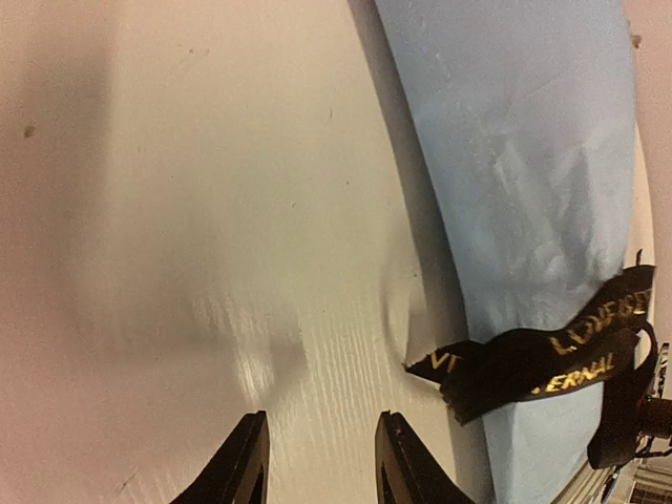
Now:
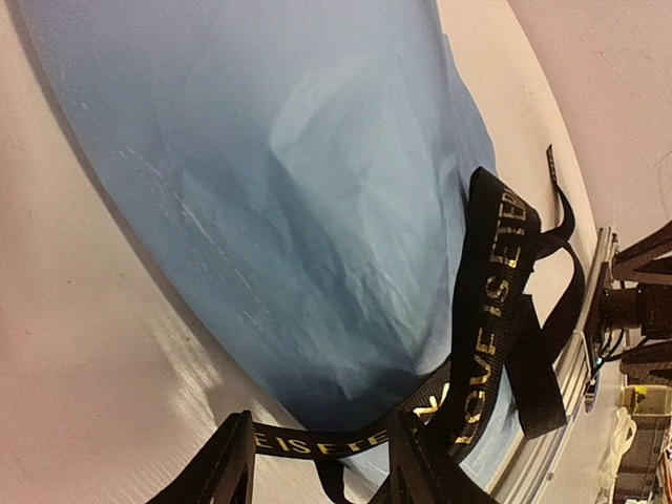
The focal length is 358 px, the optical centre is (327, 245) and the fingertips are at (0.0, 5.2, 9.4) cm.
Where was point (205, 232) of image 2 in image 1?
[506, 186]
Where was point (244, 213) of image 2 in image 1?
[539, 183]
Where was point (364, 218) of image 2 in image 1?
[609, 213]
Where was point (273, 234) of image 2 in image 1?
[552, 204]
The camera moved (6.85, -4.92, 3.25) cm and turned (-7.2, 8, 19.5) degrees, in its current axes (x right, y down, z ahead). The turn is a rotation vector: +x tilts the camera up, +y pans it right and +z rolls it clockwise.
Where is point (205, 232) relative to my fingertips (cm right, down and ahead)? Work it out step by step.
Match in image 1: (506, 186)
Lens distortion: too large to triangulate
Depth ≈ 9.6 cm
Right of the camera = (x − centre x) × depth ÷ focal length = (205 − 327) × 9.6 ÷ 358 = -3.3 cm
Down from the camera = (y − centre y) × depth ÷ focal length = (232 − 245) × 9.6 ÷ 358 = -0.3 cm
From the fingertips = (right, down, depth) − fingertips = (-3.3, -0.3, 9.6) − (0.0, 5.2, 9.4) = (-3.3, -5.5, 0.2) cm
Between the fingers? no
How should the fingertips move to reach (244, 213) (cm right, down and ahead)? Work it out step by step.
Match in image 1: (539, 183)
Lens distortion: too large to triangulate
Depth ≈ 9.1 cm
Right of the camera = (x − centre x) × depth ÷ focal length = (244 − 327) × 9.1 ÷ 358 = -2.1 cm
Down from the camera = (y − centre y) × depth ÷ focal length = (213 − 245) × 9.1 ÷ 358 = -0.8 cm
From the fingertips = (right, down, depth) − fingertips = (-2.1, -0.8, 9.1) − (0.0, 5.2, 9.4) = (-2.1, -6.0, -0.3) cm
Between the fingers? no
